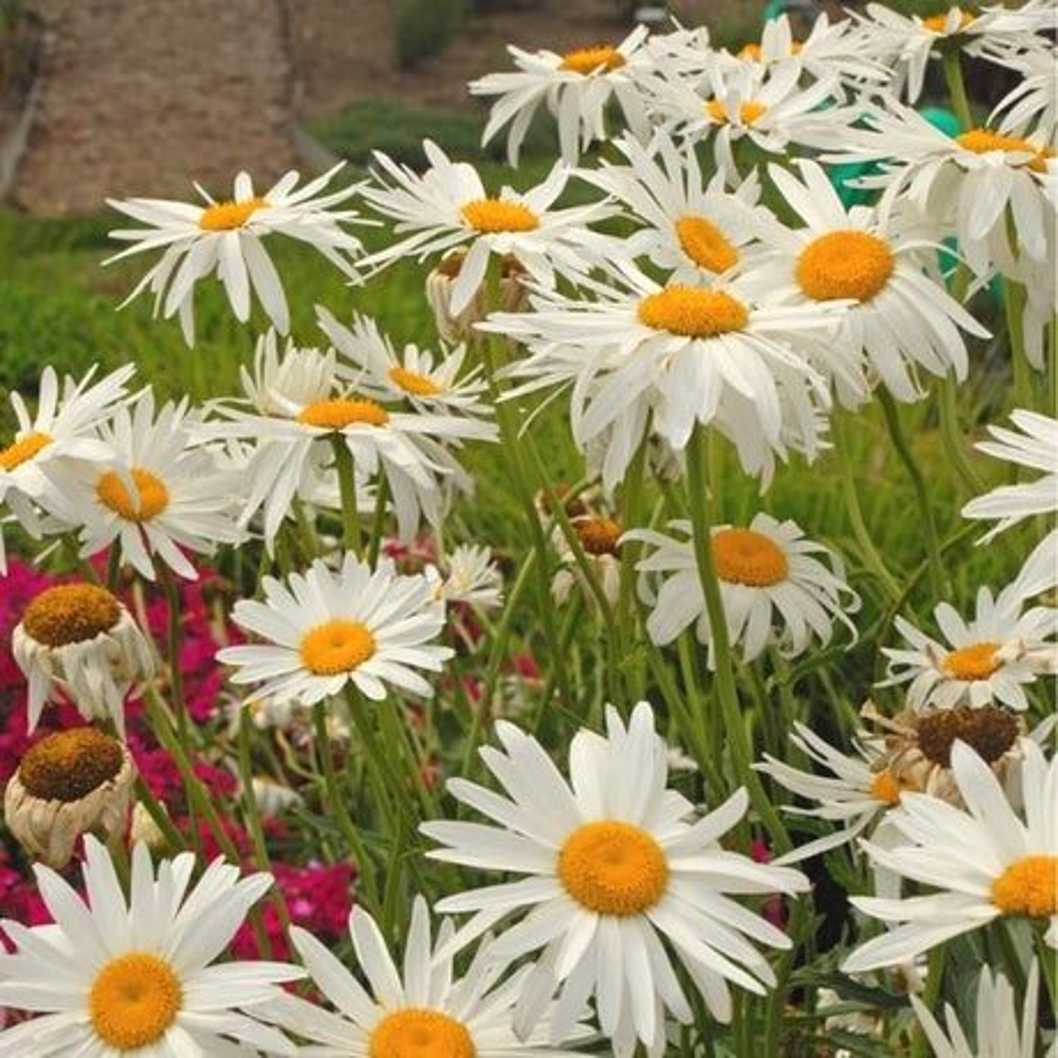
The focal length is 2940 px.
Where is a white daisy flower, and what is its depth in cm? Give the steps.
Pixel: (670, 362)
Endpoints: (481, 325), (822, 380)
Apparent size = sqrt((822 - 481)**2 + (380 - 325)**2) = 345 px
Actual size ~ 8.3 cm
Distance = focal length * actual size / apparent size = 2940 * 8.3 / 345 = 70.7 cm
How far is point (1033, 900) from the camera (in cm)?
63.1
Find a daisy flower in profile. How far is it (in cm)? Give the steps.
Pixel: (235, 242)
Endpoints: (104, 263), (355, 217)
Apparent size = sqrt((355 - 104)**2 + (263 - 217)**2) = 255 px
Actual size ~ 7.3 cm
Distance = focal length * actual size / apparent size = 2940 * 7.3 / 255 = 84.2 cm
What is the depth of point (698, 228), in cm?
81.1
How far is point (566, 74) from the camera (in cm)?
93.6
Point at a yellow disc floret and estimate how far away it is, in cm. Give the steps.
Pixel: (693, 311)
Endpoints: (640, 309), (748, 316)
Apparent size = sqrt((748 - 640)**2 + (316 - 309)**2) = 108 px
Actual size ~ 2.6 cm
Distance = focal length * actual size / apparent size = 2940 * 2.6 / 108 = 70.8 cm
